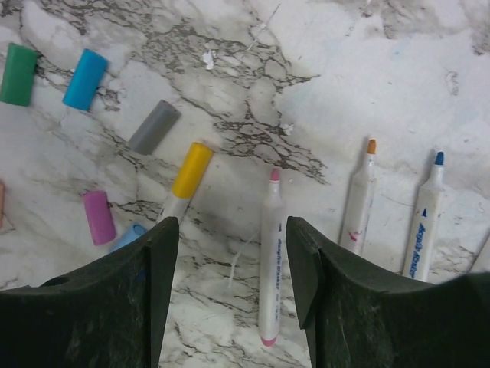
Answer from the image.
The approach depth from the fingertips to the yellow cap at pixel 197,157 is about 1.3 in.
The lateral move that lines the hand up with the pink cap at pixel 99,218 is 3.1 in to the left.
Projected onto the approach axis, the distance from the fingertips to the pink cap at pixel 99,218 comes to 0.6 in.
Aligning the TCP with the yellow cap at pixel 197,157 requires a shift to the left.
